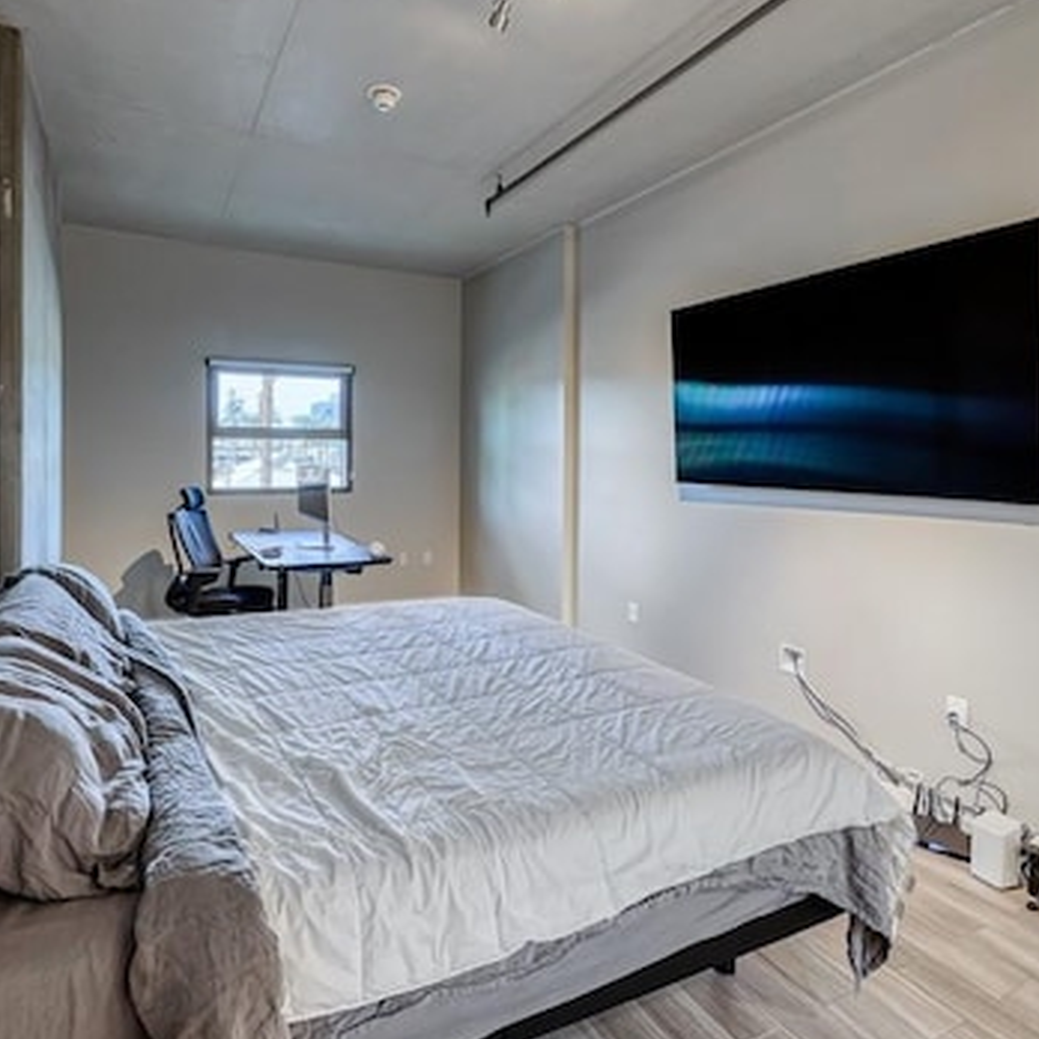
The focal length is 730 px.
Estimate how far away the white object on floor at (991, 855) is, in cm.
232.6
